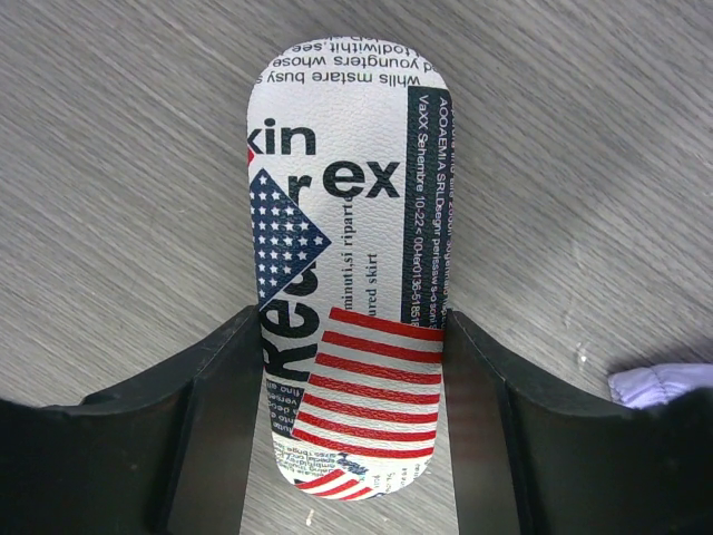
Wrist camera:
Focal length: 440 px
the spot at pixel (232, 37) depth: 143 mm
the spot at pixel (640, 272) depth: 154 mm
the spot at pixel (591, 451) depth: 51 mm
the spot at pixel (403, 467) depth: 145 mm
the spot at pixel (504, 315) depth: 164 mm
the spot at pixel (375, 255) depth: 123 mm
